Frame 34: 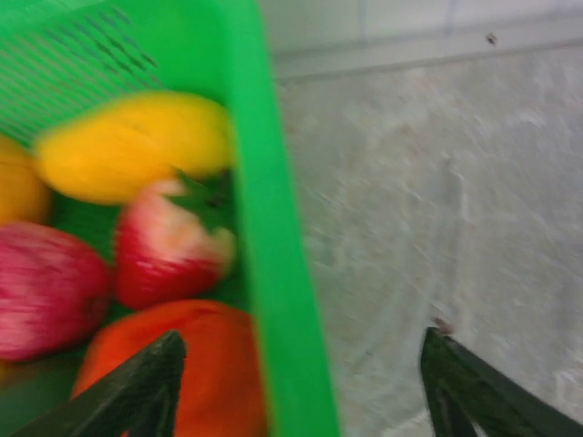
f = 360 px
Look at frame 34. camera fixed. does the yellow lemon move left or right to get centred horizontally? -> Right
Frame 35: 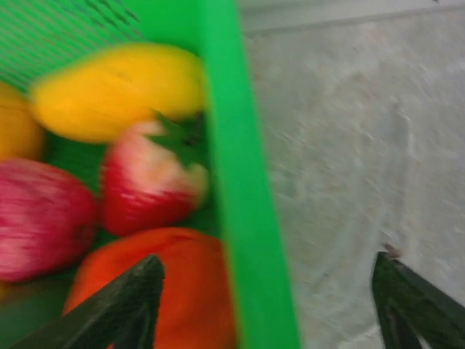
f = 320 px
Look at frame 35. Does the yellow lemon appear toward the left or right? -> Left
